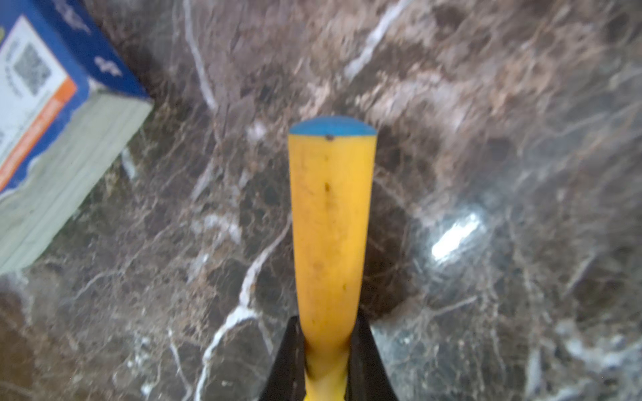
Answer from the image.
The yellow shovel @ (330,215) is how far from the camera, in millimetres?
About 66 millimetres from the camera.
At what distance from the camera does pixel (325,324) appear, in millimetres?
82 millimetres.
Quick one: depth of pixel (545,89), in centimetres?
It's 7.2 centimetres away.
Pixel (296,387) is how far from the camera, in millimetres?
Somewhere near 74 millimetres.
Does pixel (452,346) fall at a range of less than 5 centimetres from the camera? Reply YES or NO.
NO.
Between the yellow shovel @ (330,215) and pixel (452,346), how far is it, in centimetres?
Roughly 7.9 centimetres.
